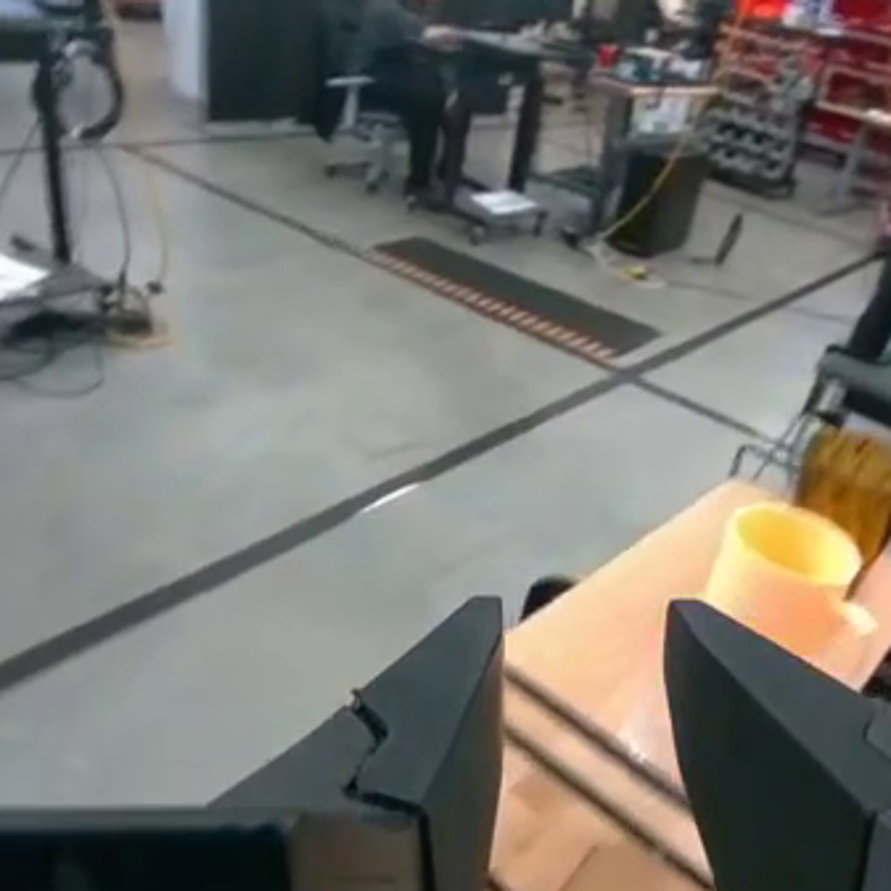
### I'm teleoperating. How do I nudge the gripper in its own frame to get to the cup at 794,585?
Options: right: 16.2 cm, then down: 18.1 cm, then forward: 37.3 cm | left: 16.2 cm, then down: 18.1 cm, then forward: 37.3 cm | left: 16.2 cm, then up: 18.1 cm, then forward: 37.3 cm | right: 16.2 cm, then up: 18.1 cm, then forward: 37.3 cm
right: 16.2 cm, then down: 18.1 cm, then forward: 37.3 cm

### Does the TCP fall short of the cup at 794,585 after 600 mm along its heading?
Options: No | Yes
No

